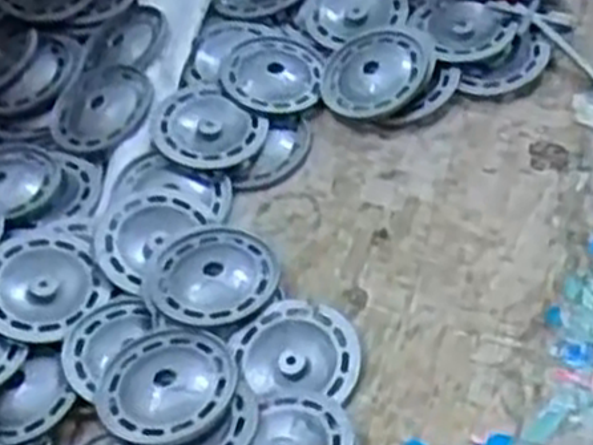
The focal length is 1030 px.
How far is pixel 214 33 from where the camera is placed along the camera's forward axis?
0.574 metres

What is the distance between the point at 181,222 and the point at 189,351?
0.077m

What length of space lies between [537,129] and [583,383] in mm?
144

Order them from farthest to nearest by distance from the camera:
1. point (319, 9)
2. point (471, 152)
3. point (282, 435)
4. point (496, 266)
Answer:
1. point (319, 9)
2. point (471, 152)
3. point (496, 266)
4. point (282, 435)

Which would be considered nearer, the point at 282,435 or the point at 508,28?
the point at 282,435

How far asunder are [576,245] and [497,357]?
0.069 metres

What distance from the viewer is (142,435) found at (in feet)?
1.375

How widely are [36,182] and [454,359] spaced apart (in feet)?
0.757

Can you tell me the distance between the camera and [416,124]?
520 millimetres

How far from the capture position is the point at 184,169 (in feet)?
1.701

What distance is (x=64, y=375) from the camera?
1.485 feet

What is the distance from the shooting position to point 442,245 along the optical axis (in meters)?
0.471

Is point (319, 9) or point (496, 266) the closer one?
point (496, 266)

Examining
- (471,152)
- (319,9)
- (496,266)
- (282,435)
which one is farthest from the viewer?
(319,9)

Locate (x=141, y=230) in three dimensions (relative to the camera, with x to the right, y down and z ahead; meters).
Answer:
(-0.072, 0.004, 0.492)

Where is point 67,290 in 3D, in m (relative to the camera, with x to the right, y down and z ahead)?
(-0.103, 0.031, 0.477)

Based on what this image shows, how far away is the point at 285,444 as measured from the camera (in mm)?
408

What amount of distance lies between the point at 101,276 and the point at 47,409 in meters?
0.066

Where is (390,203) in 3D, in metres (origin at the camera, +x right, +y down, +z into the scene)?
(0.045, -0.009, 0.494)

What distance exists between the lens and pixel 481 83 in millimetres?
524

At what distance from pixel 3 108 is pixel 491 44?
264mm

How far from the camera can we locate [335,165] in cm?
51.7

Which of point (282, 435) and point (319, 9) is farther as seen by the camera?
point (319, 9)
